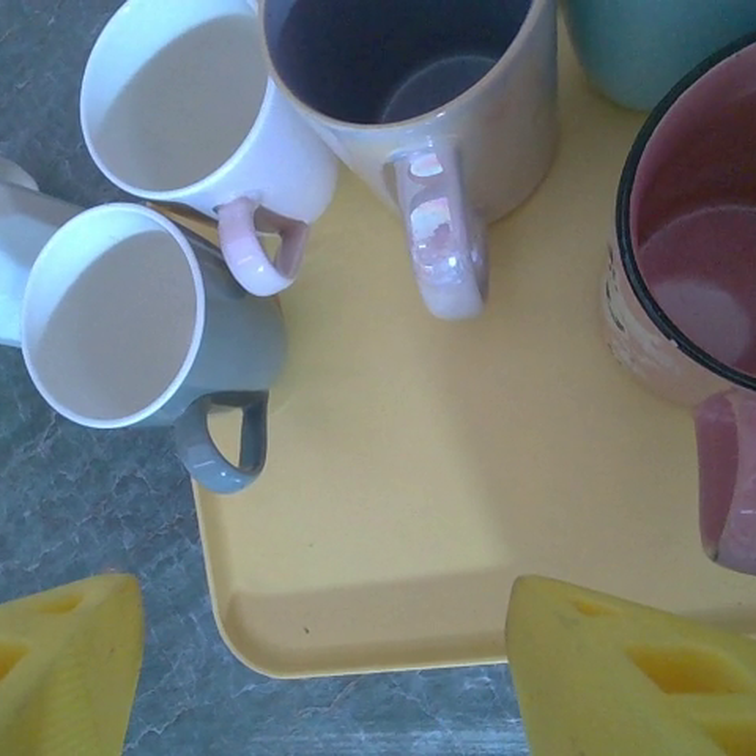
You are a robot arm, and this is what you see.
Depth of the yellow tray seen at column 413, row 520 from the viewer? Around 10.8 inches
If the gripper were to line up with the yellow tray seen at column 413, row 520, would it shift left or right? Right
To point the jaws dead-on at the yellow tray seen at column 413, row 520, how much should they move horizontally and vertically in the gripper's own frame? 1.5 inches to the right, 4.2 inches down
